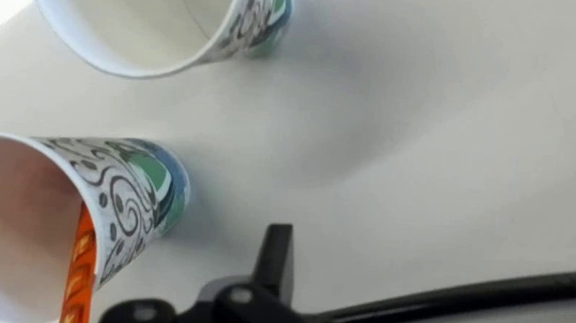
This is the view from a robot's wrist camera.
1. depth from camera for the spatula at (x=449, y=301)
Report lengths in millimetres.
~300 millimetres
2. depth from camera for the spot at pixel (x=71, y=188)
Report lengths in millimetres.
~318 millimetres
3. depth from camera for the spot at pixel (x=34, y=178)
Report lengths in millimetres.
~293 millimetres
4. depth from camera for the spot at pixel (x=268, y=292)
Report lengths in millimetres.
~124 millimetres
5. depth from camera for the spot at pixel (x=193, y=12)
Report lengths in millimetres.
~317 millimetres
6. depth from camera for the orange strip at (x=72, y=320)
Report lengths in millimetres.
~210 millimetres
